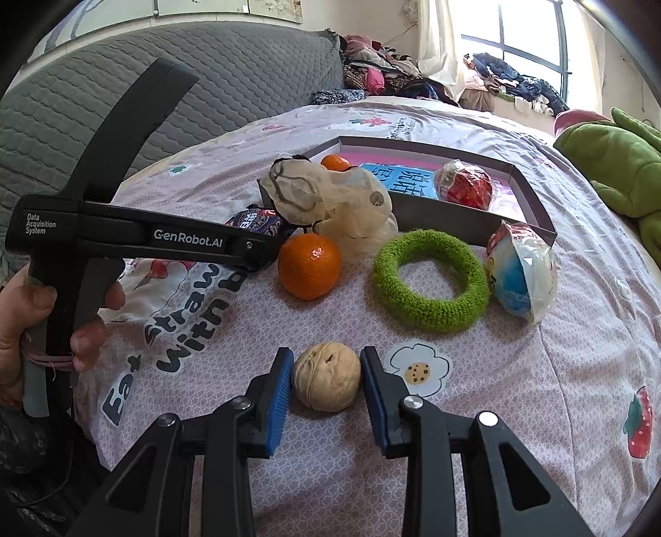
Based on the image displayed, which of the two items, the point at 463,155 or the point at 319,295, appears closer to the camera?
the point at 319,295

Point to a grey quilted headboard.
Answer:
[206,83]

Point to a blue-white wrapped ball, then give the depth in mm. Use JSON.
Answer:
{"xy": [521, 275], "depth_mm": 110}

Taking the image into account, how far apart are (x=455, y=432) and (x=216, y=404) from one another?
0.366 feet

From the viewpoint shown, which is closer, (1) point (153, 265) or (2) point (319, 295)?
(2) point (319, 295)

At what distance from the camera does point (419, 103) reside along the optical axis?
105.3cm

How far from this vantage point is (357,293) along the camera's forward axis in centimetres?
15.7

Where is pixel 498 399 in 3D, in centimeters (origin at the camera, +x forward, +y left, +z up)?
(10.1, -8.8, -5.7)

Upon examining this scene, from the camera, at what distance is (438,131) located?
1.625 feet

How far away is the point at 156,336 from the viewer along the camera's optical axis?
0.455ft

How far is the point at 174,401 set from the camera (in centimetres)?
11.2

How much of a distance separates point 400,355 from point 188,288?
165 mm

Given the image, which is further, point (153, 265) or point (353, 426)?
point (153, 265)

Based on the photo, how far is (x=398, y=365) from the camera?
122mm

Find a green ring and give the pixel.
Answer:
(429, 281)

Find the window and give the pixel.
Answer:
(533,31)

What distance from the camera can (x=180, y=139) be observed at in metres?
0.607

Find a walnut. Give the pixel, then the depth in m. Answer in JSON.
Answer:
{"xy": [327, 382], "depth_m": 0.098}

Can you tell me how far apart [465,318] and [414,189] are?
0.644 feet

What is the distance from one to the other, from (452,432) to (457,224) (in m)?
0.171

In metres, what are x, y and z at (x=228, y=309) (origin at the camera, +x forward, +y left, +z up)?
(0.164, 0.068, -0.014)

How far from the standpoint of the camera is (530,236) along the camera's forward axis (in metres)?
0.116
